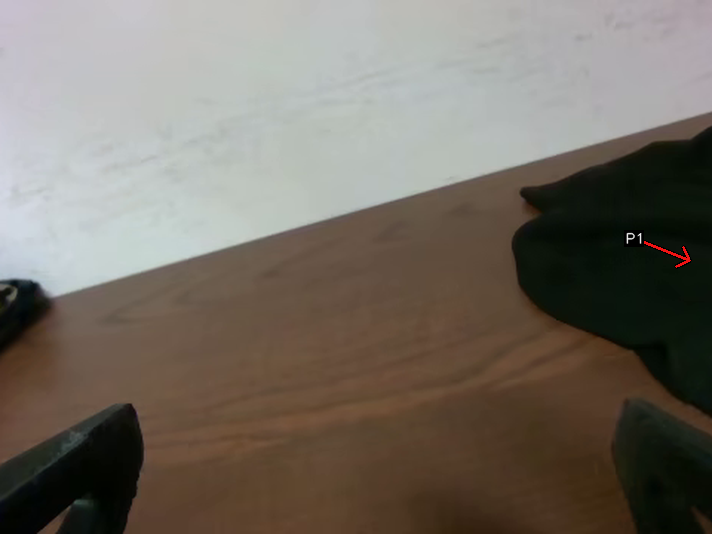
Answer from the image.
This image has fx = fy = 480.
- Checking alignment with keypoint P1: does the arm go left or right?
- right
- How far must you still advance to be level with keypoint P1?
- 0.236 m
